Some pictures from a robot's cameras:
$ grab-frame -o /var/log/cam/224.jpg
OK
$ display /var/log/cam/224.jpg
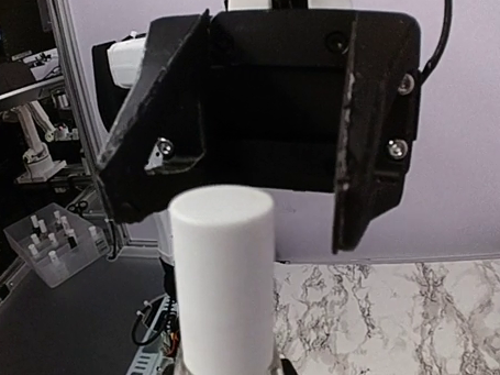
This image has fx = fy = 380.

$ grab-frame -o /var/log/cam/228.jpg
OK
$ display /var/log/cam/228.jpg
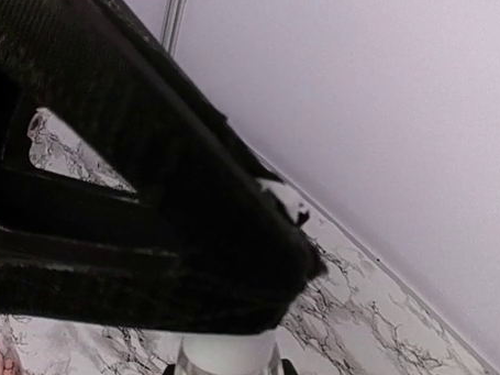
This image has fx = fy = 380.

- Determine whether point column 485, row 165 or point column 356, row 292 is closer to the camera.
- Point column 485, row 165.
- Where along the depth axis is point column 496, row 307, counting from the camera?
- About 0.490 metres.
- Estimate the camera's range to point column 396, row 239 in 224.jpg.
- About 0.734 metres.
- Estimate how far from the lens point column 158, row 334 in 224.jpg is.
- About 0.550 metres.
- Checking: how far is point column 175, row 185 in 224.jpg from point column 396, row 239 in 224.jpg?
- About 0.711 metres.
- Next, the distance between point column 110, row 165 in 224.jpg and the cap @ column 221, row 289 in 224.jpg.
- About 0.040 metres.
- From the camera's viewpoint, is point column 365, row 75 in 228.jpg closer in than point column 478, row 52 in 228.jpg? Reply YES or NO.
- NO.
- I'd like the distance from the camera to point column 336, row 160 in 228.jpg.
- About 0.643 metres.
